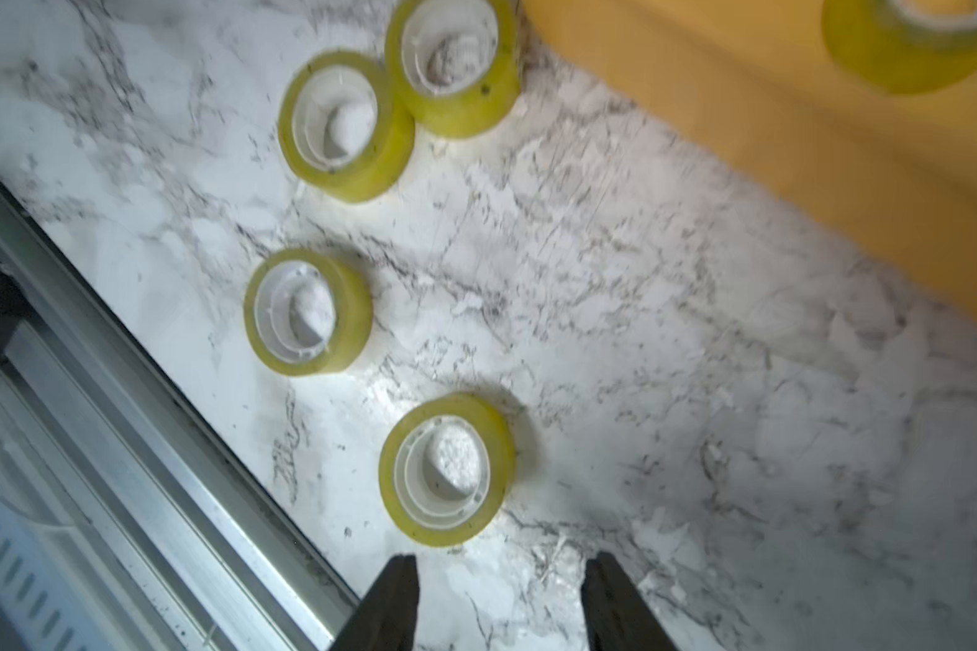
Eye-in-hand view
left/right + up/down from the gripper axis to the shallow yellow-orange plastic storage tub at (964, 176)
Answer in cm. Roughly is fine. 14 cm to the right, 8 cm up.
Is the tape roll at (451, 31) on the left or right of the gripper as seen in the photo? Left.
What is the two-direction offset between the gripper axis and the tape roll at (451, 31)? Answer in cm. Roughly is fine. 2 cm to the left, 12 cm up.
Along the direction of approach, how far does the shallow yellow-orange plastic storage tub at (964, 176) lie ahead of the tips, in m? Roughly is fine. Around 0.07 m.
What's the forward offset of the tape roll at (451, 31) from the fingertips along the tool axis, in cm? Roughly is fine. Around 13 cm.
